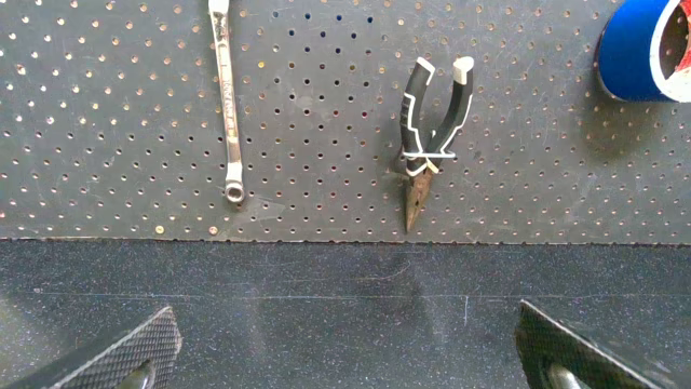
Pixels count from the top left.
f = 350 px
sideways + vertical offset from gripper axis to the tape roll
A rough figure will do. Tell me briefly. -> 228mm right and 51mm up.
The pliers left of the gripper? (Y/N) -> N
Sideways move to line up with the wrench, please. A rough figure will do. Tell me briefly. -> Just about 109mm left.
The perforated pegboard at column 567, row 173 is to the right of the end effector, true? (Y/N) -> Y
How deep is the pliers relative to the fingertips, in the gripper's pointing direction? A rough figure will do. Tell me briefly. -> About 211mm along the axis.
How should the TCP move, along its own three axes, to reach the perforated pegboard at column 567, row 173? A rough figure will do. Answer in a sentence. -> It's 212mm right, 61mm down and 264mm forward.
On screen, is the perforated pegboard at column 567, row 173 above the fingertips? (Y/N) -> Y.
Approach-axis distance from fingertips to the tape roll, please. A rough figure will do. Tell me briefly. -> Approximately 243mm.
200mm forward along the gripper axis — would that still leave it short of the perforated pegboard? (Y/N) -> Y
